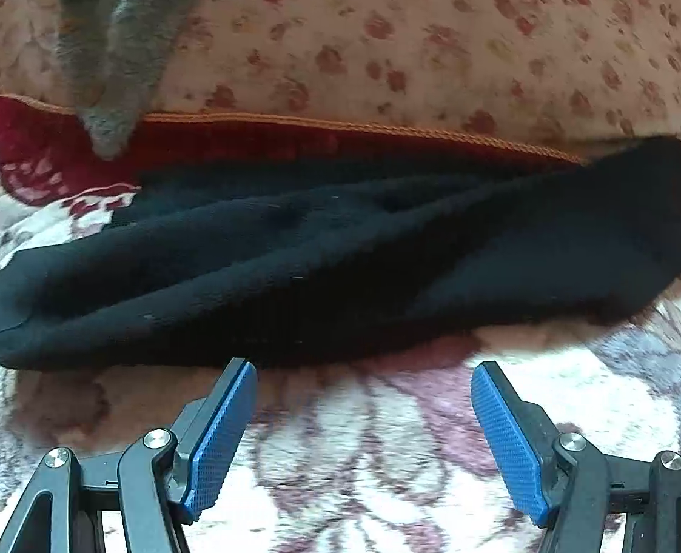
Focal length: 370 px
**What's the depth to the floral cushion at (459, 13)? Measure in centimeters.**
29.1 centimeters.

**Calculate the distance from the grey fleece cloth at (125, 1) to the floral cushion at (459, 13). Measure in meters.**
0.341 meters.

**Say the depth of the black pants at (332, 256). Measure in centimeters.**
16.5 centimeters.

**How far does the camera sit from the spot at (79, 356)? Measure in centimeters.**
13.2 centimeters.

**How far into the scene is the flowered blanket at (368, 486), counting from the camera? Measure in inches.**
5.3 inches.

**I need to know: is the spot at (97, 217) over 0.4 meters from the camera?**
No.

